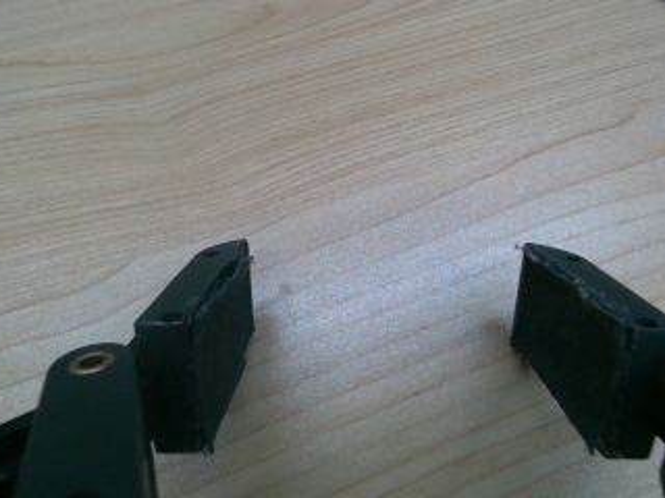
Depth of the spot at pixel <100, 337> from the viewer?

The depth is 10.7 centimeters.

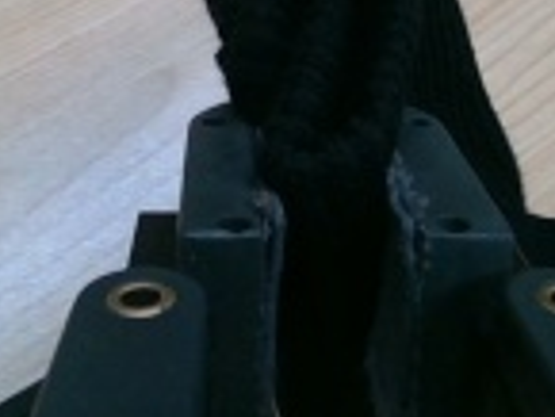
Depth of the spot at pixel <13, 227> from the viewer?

The depth is 16.8 centimeters.

